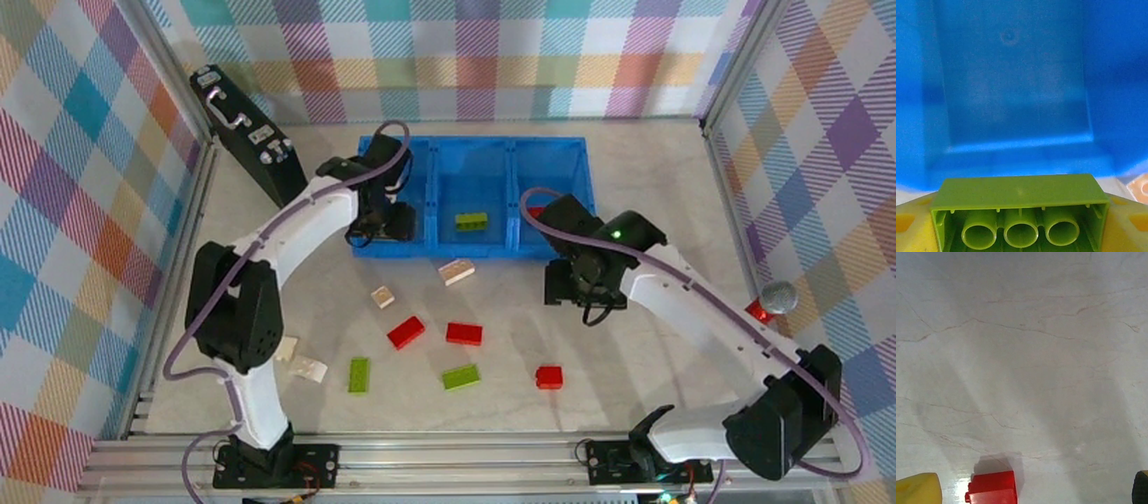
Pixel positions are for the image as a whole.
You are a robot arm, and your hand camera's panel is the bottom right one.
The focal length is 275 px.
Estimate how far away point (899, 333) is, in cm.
23.4
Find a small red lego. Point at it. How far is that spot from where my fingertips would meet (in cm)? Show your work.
Where the fingertips would meet: pixel (1037, 487), depth ≈ 9.3 cm
Small red lego: pixel (993, 496), depth ≈ 23.2 cm
Forward = object depth − fingertip depth = 23.2 − 9.3 = 13.9 cm
Right of the fingertips ≈ -3.6 cm
Down from the fingertips ≈ 6.1 cm
Straight-line distance = √(forward² + right² + down²) = √(13.9² + (-3.6)² + 6.1²) = 15.6 cm
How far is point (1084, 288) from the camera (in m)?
0.24
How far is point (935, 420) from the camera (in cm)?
24.9
